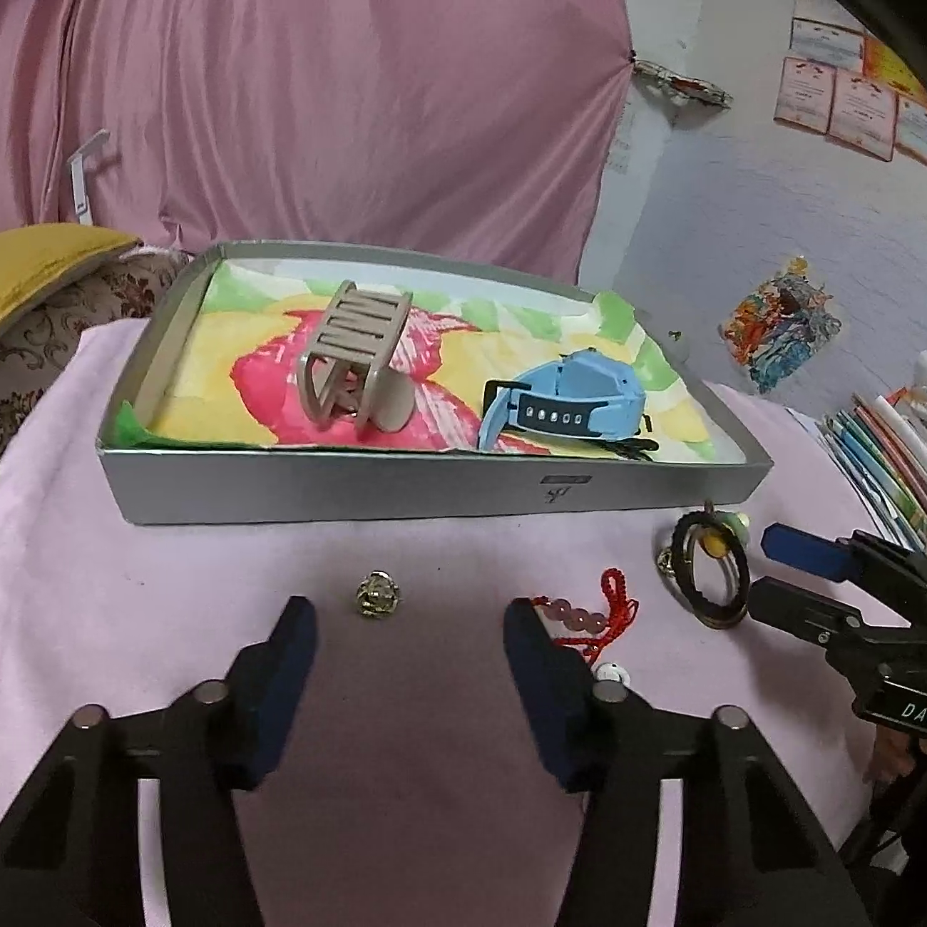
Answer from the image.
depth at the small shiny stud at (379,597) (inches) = 5.4
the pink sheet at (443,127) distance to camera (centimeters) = 86.5
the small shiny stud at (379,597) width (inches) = 0.6
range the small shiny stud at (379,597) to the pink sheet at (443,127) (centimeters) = 126.1
